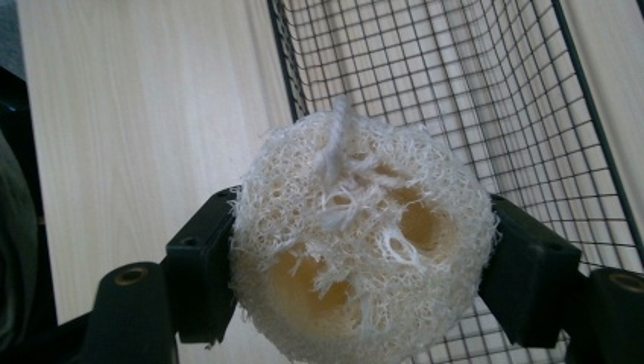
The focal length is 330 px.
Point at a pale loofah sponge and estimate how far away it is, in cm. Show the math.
Location: (365, 223)
Edge pixels: (239, 199), (475, 289)
Size in the image = √((475 - 239)² + (289 - 199)²) = 253 px
True size ≈ 4.9 cm
Depth = focal length × true size / size in the image = 330 × 4.9 / 253 = 6.4 cm
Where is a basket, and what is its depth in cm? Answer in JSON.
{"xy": [464, 65], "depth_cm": 24.6}
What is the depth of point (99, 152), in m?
0.278
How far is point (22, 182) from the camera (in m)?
0.383
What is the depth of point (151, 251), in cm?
26.4
